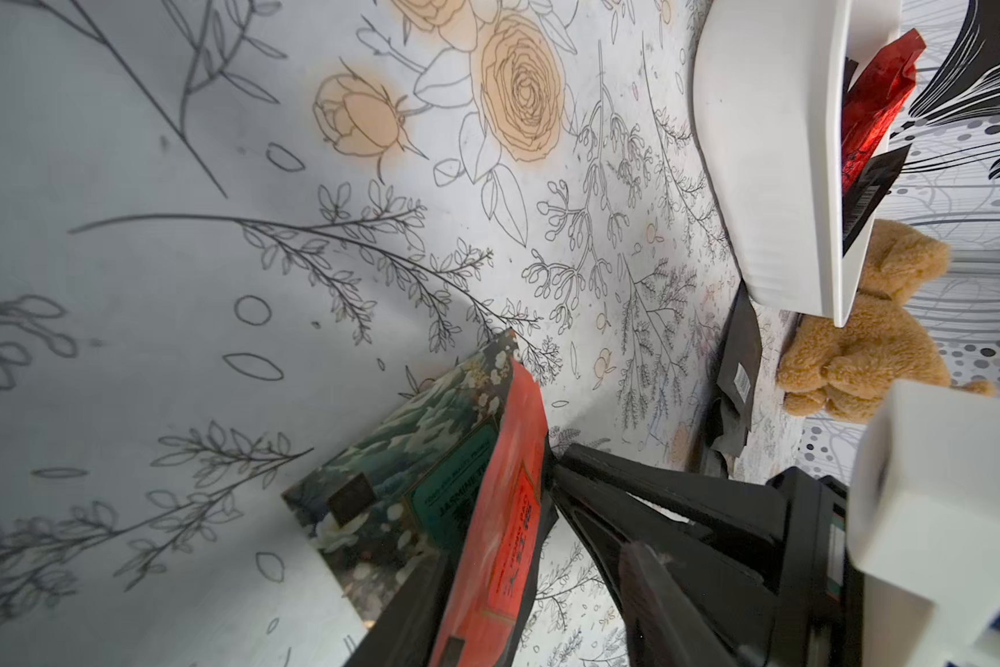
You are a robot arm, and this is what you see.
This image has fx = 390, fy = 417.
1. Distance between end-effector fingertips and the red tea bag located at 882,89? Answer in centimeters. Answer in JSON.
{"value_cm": 32.1}
